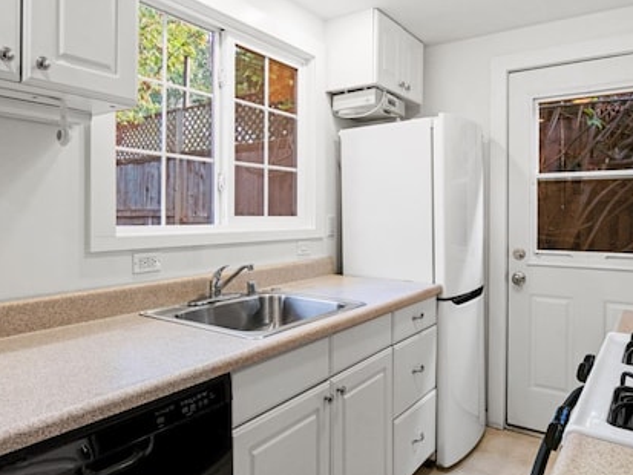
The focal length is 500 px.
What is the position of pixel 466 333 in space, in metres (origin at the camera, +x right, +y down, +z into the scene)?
(0.78, 0.50, 2.63)

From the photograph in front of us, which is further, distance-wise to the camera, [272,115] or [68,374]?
[272,115]

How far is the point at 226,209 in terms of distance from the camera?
228cm

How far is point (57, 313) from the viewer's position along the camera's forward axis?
1542 millimetres

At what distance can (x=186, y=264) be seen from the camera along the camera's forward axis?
201cm

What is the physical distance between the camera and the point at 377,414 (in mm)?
1979

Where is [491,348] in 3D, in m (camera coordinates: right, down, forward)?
(1.05, 0.67, 3.05)

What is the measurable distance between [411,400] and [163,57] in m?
1.80

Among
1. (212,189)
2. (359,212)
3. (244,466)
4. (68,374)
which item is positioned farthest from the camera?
(359,212)

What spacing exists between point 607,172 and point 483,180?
634 millimetres

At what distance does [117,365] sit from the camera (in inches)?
47.4

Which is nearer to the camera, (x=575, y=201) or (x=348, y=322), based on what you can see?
(x=348, y=322)

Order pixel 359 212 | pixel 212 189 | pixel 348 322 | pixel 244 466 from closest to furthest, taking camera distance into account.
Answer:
1. pixel 244 466
2. pixel 348 322
3. pixel 212 189
4. pixel 359 212

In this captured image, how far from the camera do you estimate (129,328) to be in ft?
5.13

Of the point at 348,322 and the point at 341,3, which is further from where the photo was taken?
the point at 341,3

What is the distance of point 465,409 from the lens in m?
2.62

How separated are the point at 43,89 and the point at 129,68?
24 centimetres

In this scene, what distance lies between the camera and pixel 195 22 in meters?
2.13

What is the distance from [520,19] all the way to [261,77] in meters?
1.49

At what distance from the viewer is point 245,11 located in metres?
2.26

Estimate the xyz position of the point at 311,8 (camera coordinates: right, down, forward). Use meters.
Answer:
(-0.03, -1.21, 2.64)

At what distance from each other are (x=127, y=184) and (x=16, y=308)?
63cm

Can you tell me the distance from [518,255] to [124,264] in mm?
2231
